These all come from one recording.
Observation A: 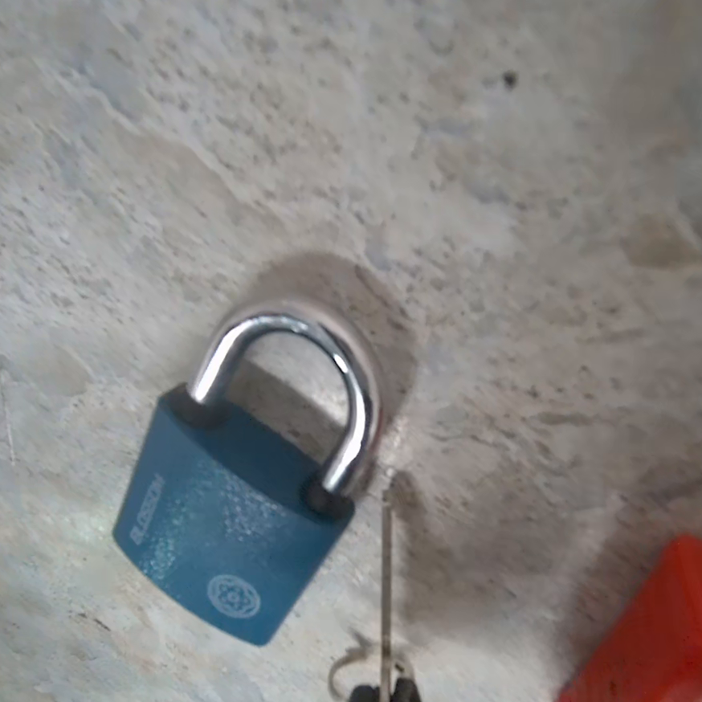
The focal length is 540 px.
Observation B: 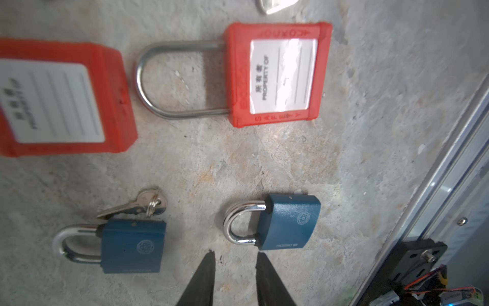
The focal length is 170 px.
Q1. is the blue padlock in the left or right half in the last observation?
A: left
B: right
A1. A

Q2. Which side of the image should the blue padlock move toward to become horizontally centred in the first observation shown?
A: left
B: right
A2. B

